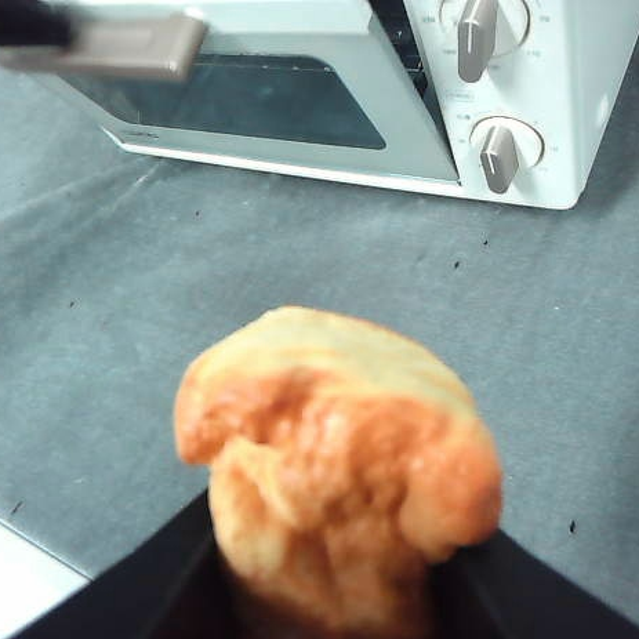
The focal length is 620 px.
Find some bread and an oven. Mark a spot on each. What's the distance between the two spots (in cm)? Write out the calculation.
Bread: pixel (334, 449), depth ~ 7.5 cm
Oven: pixel (536, 126), depth ~ 29.3 cm
Gap in the image plane ~ 14.7 cm
Depth gap = 29.3 - 7.5 = 21.8 cm
Distance = sqrt(gap in the image plane**2 + depth gap**2) = sqrt(14.7**2 + 21.8**2) = 26.3 cm
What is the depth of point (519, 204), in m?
0.352
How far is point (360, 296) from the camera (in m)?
0.397
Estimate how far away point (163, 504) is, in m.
0.382
